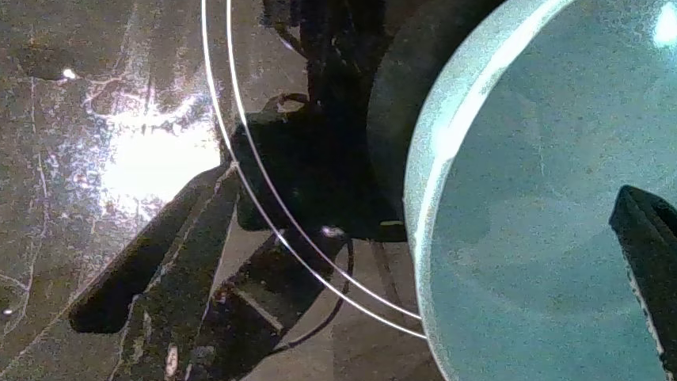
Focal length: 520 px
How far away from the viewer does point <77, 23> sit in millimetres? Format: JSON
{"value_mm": 122}
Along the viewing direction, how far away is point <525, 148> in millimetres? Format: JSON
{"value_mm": 134}
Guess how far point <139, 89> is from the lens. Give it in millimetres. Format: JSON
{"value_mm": 127}
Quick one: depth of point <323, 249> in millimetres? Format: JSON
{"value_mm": 145}
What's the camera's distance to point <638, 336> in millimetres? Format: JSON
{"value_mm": 134}
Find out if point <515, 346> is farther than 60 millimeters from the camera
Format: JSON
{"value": true}
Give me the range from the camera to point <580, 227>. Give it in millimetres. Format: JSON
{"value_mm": 142}
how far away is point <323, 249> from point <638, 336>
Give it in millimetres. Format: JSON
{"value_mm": 90}
